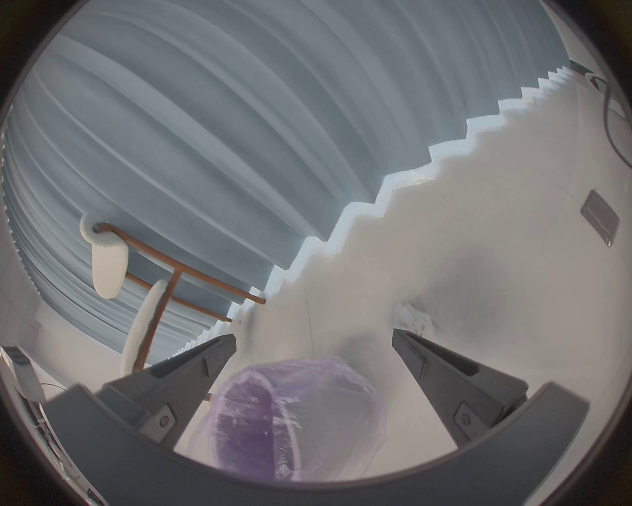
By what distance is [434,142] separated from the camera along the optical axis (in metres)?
0.44

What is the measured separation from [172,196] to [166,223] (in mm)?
143

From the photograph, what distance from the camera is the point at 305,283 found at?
25.07 inches

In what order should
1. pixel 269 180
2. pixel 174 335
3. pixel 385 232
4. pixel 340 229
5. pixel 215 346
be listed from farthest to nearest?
pixel 174 335 > pixel 340 229 > pixel 385 232 > pixel 269 180 > pixel 215 346

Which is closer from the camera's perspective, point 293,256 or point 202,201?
point 202,201

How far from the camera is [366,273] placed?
18.62 inches

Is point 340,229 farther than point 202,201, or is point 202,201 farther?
point 340,229

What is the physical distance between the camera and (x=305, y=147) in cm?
46.6

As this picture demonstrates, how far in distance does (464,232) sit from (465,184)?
16.8 cm

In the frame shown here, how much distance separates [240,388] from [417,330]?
317 millimetres

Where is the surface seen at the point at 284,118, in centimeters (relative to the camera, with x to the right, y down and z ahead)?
(-8.6, -36.8, 38.9)

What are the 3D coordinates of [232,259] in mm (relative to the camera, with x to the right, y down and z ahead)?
(-339, 25, 661)

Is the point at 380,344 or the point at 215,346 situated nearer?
the point at 215,346

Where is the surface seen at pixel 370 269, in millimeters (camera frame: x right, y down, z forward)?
(157, 45, 471)

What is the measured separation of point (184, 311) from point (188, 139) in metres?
0.91

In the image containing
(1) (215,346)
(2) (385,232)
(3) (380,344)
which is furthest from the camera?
(2) (385,232)

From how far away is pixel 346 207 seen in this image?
64.6 centimetres

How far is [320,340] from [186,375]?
465 mm

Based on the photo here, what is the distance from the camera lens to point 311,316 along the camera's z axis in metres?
0.53

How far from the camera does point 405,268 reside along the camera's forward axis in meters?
0.40

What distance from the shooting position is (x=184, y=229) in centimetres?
52.9

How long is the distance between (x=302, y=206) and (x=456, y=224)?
1.437 ft

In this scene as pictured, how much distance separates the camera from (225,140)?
0.35m
